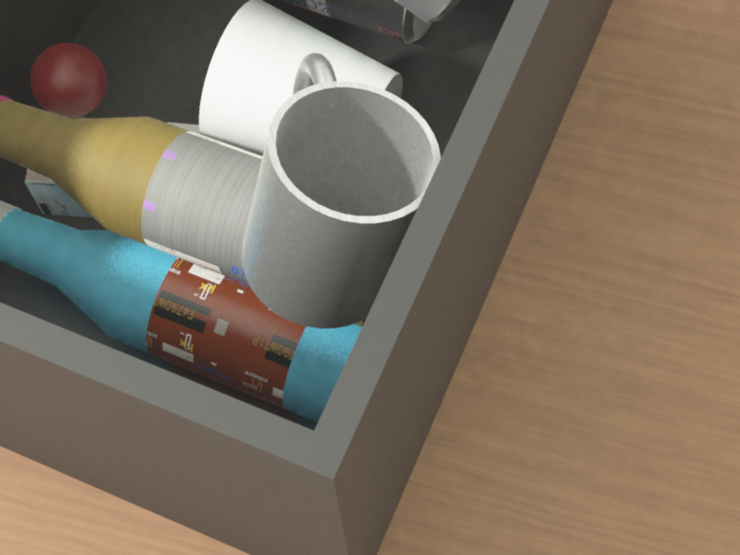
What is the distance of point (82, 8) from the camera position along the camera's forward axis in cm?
74.5

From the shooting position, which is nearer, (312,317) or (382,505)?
(312,317)

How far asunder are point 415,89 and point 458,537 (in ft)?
0.856

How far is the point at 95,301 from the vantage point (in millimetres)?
624

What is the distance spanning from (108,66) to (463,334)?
275mm

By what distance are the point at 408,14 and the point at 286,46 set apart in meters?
0.108

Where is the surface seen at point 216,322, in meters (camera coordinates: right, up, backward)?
(-0.074, -0.022, -0.606)

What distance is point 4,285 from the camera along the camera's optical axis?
681mm

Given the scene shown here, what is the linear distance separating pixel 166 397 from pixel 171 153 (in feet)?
0.641

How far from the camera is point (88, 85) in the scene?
2.164ft

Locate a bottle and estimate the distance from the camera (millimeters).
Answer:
(181,311), 610 millimeters

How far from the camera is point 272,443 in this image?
0.415 m

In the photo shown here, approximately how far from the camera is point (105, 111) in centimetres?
72.6

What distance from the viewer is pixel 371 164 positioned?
0.535 m

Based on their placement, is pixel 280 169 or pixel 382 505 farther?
pixel 382 505

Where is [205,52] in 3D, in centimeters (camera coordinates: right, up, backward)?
(-9.7, 13.3, -74.1)

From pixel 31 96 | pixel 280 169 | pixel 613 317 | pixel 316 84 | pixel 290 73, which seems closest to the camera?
pixel 280 169

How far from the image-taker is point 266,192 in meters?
0.485
